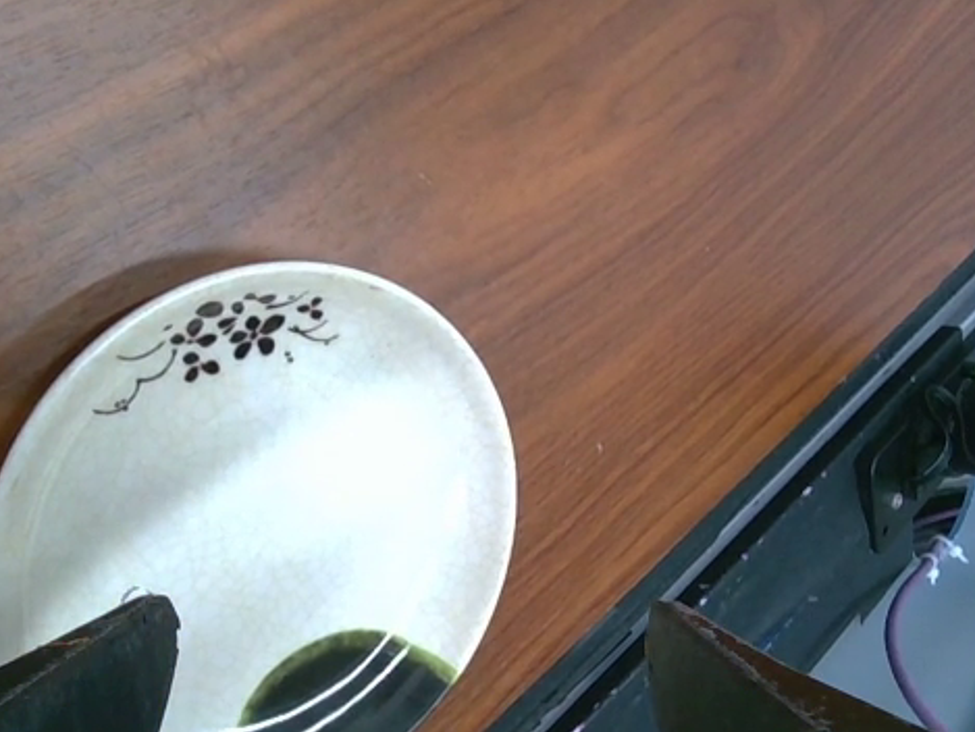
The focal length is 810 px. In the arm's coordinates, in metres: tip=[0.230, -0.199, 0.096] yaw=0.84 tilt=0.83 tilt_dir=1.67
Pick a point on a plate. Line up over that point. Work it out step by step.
Plate: at (277, 452)
Going straight down, the gripper lands at: (240, 513)
Offset right in the picture ≈ 0.012 m
Offset up in the picture ≈ 0.014 m
Picture right, in the arm's axes = (cos(yaw), sin(yaw)) = (cos(0.84), sin(0.84)) = (0.667, 0.745)
Picture up, in the arm's axes = (-sin(yaw), cos(yaw)) = (-0.745, 0.667)
Move = offset right · picture right + offset up · picture up = 0.012 · (0.667, 0.745) + 0.014 · (-0.745, 0.667) = (-0.002, 0.018) m
Target = tip + move = (0.230, -0.199) + (-0.002, 0.018) = (0.228, -0.181) m
Distance to move = √((-0.002)² + 0.018²) = 0.018 m
Lined up before moving (within 0.02 m)? 0.018 < 0.02, so yes
